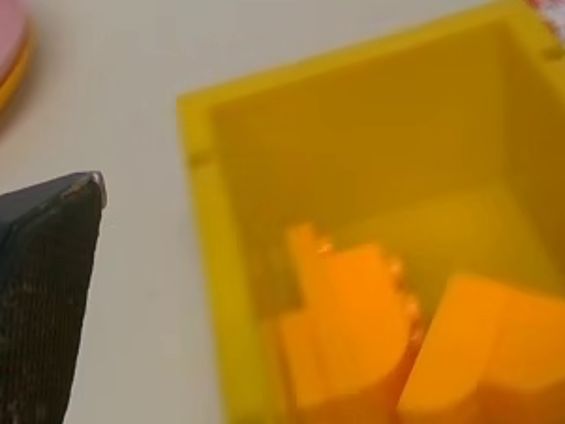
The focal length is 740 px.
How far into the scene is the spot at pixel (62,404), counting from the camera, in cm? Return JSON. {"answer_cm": 9}
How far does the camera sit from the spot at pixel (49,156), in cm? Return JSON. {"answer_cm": 37}
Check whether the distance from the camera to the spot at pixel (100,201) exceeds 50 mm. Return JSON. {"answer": true}
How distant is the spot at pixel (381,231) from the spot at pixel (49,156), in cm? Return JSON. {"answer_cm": 18}
